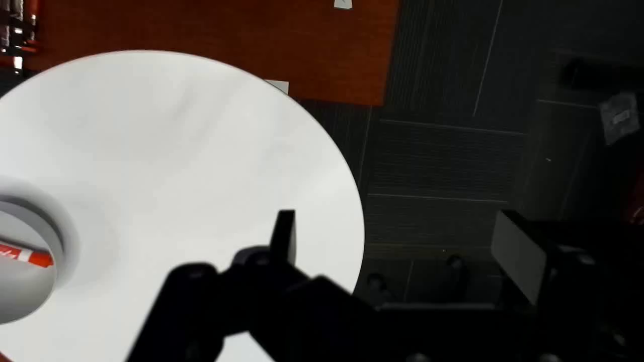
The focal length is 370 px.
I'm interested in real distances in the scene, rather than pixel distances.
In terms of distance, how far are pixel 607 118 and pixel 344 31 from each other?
5.266 feet

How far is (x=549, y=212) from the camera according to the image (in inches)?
80.45

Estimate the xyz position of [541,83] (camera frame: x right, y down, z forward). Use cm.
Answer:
(104.6, -48.1, 179.0)

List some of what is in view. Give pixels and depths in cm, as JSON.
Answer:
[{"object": "floor", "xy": [443, 166], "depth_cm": 183.5}]

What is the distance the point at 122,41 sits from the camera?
1.06 metres

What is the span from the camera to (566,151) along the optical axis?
1.94 m

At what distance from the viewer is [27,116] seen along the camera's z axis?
47.0cm

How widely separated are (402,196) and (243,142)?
1411mm

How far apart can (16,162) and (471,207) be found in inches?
73.89

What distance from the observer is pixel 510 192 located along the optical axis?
1.96 m

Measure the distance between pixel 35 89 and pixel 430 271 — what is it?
193.0cm

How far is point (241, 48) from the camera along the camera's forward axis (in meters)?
1.11

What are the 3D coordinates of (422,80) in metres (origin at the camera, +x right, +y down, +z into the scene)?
(0.445, -0.464, 1.681)

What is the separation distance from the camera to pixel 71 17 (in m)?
1.02

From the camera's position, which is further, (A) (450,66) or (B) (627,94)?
(B) (627,94)

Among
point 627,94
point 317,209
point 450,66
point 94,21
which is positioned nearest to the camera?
point 317,209

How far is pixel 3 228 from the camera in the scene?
0.51 metres

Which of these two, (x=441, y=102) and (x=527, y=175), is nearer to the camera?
(x=441, y=102)
